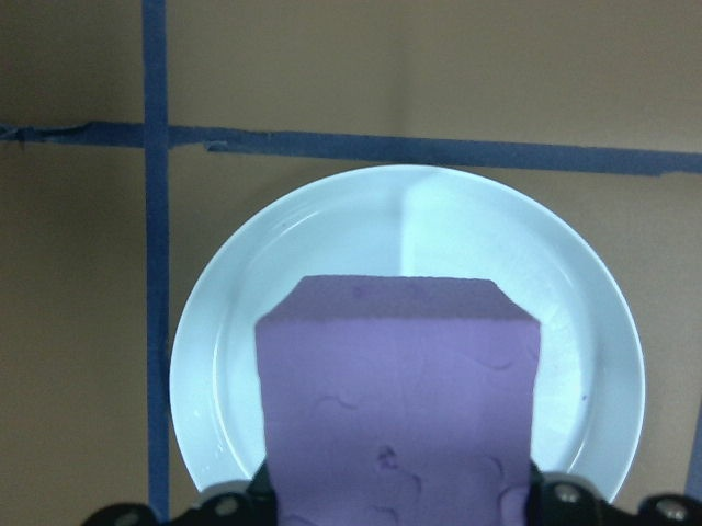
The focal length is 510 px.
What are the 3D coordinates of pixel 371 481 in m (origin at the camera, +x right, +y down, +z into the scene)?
(0.003, 0.046, 0.106)

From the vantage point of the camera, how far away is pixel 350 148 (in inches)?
8.00

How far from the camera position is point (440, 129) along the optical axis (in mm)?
200

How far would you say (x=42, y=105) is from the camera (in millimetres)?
210

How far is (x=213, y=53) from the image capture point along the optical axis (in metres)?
0.202

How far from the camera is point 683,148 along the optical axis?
194mm

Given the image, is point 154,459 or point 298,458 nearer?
point 298,458

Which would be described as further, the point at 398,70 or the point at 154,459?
the point at 154,459

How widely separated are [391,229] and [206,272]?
0.246ft

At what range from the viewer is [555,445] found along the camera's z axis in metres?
0.213

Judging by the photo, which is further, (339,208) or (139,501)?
(139,501)

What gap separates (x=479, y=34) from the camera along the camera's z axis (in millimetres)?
193

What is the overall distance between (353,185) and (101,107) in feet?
0.362

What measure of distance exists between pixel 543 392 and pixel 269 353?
0.485 ft

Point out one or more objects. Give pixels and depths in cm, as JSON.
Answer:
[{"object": "pale blue plate", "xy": [576, 329], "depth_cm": 20.2}, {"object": "purple block", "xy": [396, 393], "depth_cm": 10.3}]

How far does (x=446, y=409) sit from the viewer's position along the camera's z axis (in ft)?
0.338

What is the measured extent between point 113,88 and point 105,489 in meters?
0.181

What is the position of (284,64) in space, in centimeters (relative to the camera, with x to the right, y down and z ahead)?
(-2.8, -7.8, 20.0)
